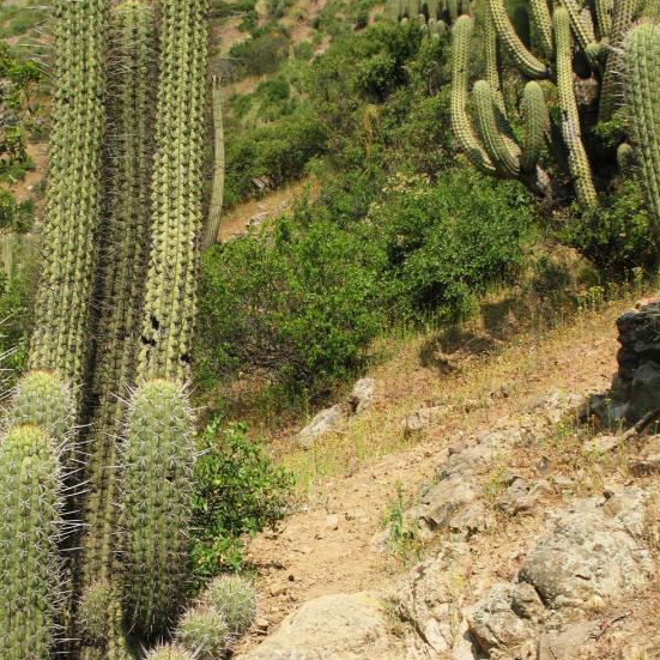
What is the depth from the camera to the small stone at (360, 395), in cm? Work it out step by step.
Edge pixels: (368, 377), (354, 414)
True size parallel to the image plane ≈ 38.6 cm
Apparent size = √((368 − 354)² + (414 − 377)²) = 40 px
Focal length ≈ 940 px
Distance = focal length × true size / apparent size = 940 × 38.6 / 40 = 907.1 cm
